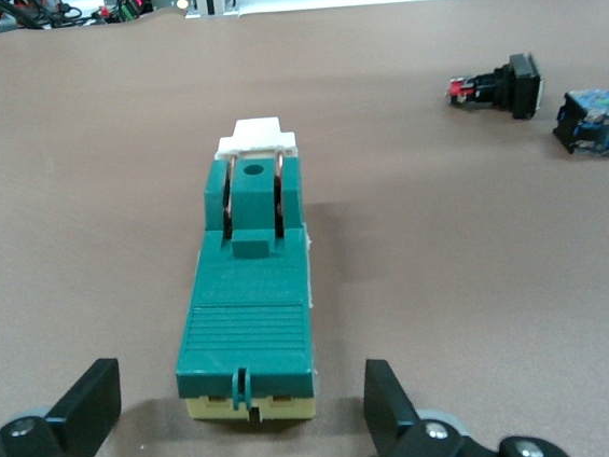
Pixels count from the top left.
Is it the white lever or the switch that's farther from the camera? The white lever
Is the switch small enough across to fit a 1 inch opening? No
